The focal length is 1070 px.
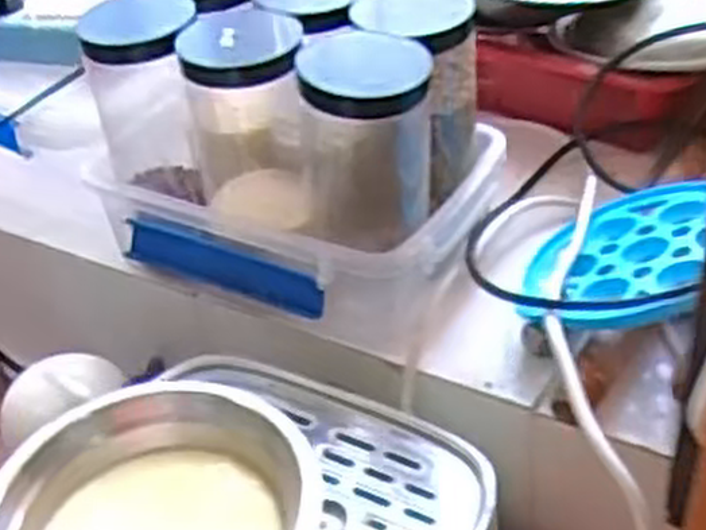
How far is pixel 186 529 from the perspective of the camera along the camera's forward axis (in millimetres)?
540

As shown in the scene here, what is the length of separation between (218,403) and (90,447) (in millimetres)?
65

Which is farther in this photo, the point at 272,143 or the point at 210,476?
the point at 272,143

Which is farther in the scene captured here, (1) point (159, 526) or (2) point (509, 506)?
(2) point (509, 506)

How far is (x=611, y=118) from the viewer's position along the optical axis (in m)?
0.751

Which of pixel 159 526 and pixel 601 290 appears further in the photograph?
pixel 601 290

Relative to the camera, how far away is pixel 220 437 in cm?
53.2

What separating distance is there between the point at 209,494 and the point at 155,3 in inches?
11.33

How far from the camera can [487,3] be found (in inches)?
29.83

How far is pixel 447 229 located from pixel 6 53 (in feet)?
1.148

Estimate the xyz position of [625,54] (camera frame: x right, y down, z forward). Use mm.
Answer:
(189, -145, 736)

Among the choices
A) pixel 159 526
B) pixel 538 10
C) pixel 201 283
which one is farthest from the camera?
pixel 538 10

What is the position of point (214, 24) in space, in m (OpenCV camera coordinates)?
(-0.079, -0.138, 0.615)

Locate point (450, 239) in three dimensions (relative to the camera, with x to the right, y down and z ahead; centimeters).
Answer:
(5.8, -1.5, 63.8)

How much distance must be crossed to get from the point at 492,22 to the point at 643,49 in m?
0.108

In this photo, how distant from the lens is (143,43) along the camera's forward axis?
0.618 m

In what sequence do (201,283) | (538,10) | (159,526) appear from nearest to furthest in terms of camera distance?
(159,526) → (201,283) → (538,10)

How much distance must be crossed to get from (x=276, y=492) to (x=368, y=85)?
0.213 m

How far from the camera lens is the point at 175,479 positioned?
559 mm

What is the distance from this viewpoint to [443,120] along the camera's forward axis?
640 millimetres

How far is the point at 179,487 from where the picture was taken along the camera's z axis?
557 mm

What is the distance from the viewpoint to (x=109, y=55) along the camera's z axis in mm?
631

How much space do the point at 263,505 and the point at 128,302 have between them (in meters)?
0.305
